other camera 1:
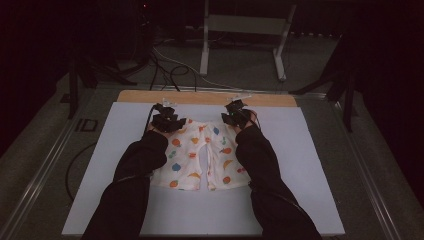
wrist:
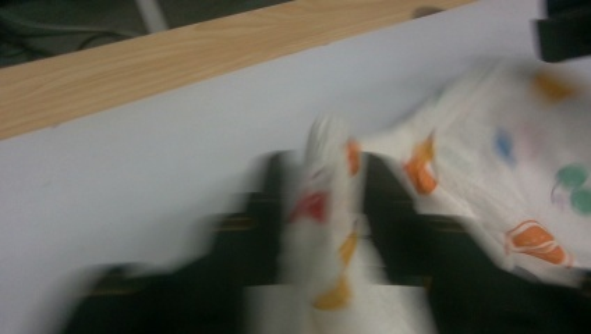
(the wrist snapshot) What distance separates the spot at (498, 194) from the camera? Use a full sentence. The camera's distance to the spot at (498, 194) comes out to 17.0 centimeters.
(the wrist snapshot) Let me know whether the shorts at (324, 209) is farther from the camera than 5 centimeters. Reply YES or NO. YES
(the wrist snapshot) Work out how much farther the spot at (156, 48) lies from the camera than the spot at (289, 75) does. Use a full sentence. Compared with the spot at (289, 75), the spot at (156, 48) is farther from the lens by 3.5 centimeters.
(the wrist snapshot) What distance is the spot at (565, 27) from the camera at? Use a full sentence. The camera is separated from the spot at (565, 27) by 15.5 centimeters.
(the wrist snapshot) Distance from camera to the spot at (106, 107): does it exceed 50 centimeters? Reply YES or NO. NO
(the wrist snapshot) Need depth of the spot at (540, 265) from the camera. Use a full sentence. The spot at (540, 265) has a depth from the camera of 14.5 centimeters.
